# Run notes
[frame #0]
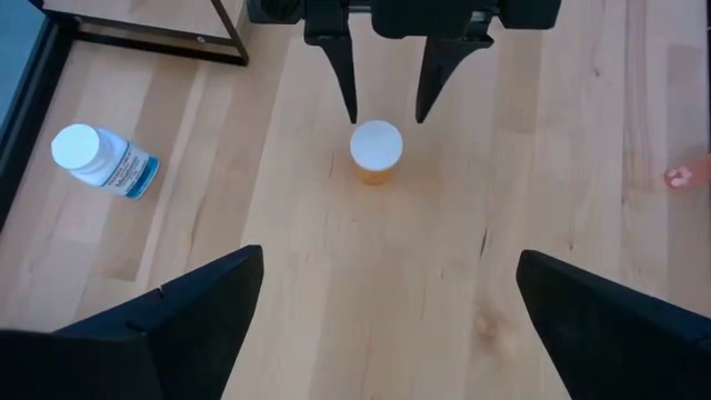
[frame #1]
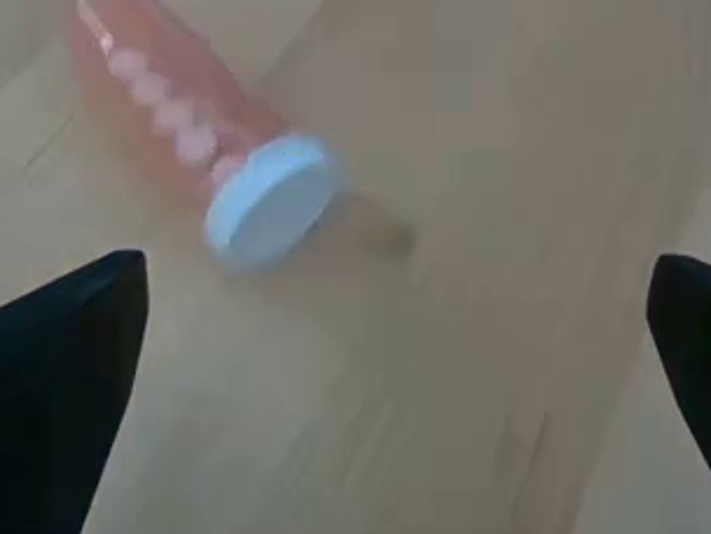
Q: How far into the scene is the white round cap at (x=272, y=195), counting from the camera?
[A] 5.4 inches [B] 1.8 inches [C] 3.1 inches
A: A
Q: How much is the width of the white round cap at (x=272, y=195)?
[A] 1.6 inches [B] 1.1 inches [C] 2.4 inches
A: B
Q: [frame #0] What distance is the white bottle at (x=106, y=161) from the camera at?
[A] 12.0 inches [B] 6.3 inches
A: A
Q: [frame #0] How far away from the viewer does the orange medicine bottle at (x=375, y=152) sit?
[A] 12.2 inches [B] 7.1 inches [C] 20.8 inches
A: A
